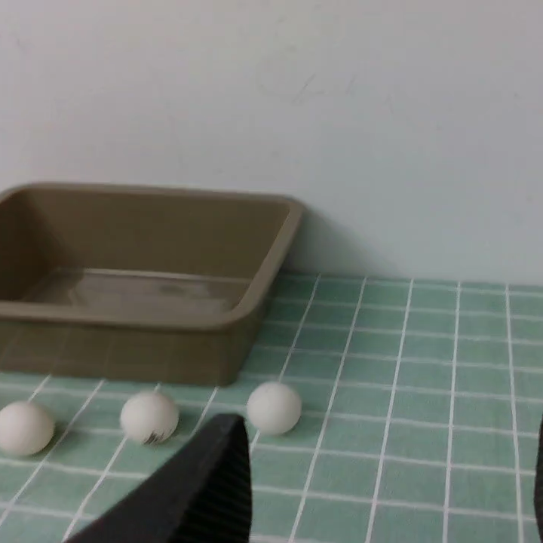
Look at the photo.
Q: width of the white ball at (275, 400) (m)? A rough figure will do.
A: Approximately 0.04 meters.
